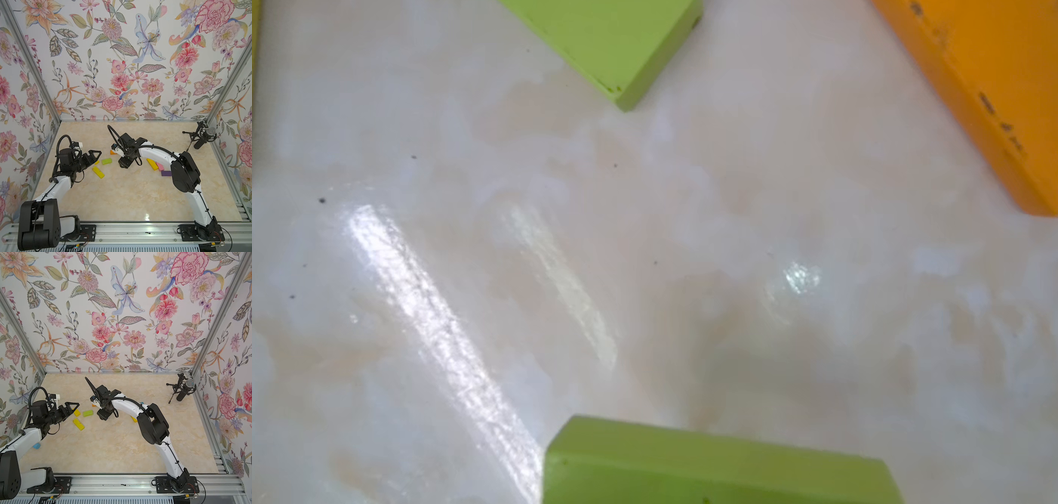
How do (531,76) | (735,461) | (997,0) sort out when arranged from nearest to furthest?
1. (735,461)
2. (997,0)
3. (531,76)

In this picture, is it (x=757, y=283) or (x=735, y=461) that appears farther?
(x=757, y=283)

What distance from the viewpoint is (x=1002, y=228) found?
11.7 cm

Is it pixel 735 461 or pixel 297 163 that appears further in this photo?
pixel 297 163

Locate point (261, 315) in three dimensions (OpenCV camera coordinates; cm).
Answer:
(-9.9, 1.5, 14.5)

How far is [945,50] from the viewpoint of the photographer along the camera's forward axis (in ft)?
0.34

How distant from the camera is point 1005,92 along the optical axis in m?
0.10

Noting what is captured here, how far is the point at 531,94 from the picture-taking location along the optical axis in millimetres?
131

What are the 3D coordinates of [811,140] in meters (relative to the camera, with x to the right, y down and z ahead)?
(0.039, -0.026, 0.122)

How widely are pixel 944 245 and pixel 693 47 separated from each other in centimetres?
7.7

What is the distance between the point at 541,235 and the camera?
133mm

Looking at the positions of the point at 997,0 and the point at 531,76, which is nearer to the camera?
the point at 997,0

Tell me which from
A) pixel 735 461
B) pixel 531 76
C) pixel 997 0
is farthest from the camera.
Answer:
pixel 531 76

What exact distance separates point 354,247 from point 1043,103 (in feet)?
0.55

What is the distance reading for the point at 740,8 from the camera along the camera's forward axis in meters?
0.12

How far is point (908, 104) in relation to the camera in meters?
0.12

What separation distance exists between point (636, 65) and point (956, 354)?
0.10 metres

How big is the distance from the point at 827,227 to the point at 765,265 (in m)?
0.02

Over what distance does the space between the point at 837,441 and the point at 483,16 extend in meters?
0.13

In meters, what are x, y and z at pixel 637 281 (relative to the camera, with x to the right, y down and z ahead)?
(-0.003, 0.007, 0.130)

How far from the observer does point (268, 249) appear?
0.14m

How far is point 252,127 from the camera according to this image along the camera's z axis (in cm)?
14.1

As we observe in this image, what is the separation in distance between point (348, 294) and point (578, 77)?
0.257 feet
